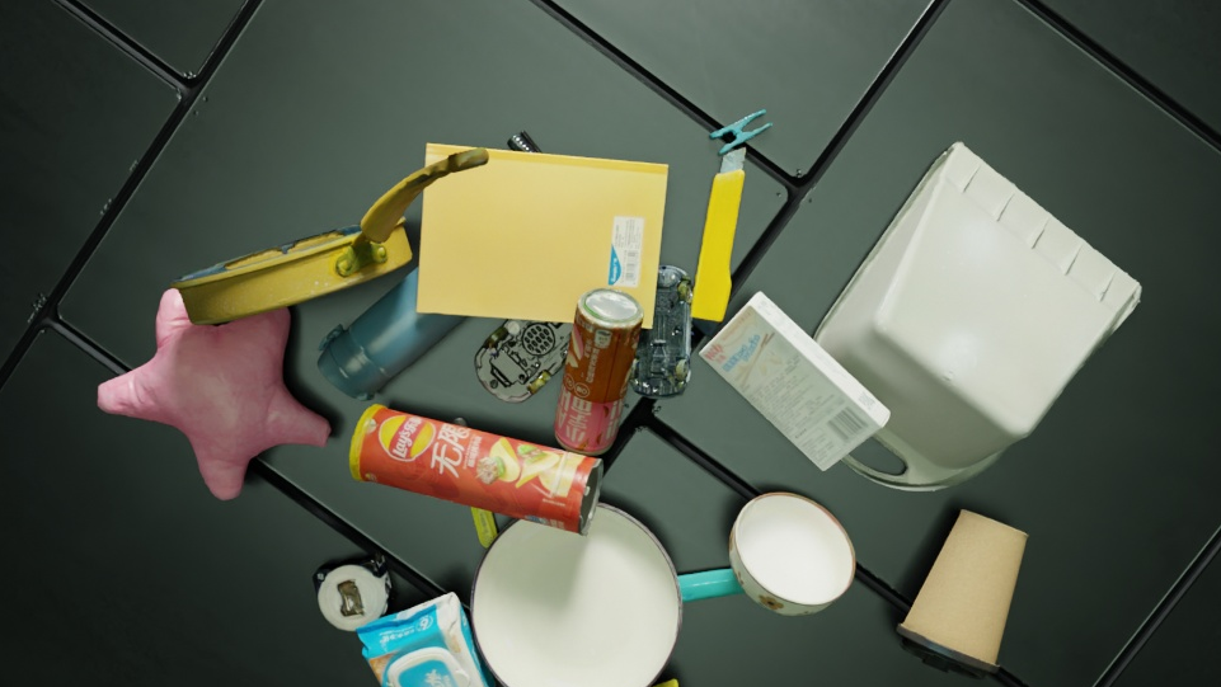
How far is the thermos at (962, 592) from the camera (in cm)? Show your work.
Opposite edges: (995, 519), (940, 666)
Physical size across the line of sight ≈ 14.0 cm
Apparent size = √((995 - 940)² + (666 - 519)²) = 157 px
Focal length ≈ 1170 px
Distance = focal length · physical size / apparent size = 1170 · 14.0 / 157 = 104.3 cm
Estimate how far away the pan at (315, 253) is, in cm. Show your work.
Opposite edges: (183, 303), (487, 162)
Physical size across the line of sight ≈ 26.3 cm
Apparent size = √((487 - 183)² + (303 - 162)²) = 335 px
Distance = focal length · physical size / apparent size = 1170 · 26.3 / 335 = 91.9 cm
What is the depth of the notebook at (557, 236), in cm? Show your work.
Opposite edges: (419, 236), (661, 236)
Physical size across the line of sight ≈ 20.7 cm
Apparent size = 661 - 419 = 242 px
Distance = focal length · physical size / apparent size = 1170 · 20.7 / 242 = 100.1 cm
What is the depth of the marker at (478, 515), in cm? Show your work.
Opposite edges: (458, 416), (491, 546)
Physical size across the line of sight ≈ 12.3 cm
Apparent size = √((491 - 458)² + (546 - 416)²) = 134 px
Distance = focal length · physical size / apparent size = 1170 · 12.3 / 134 = 107.4 cm
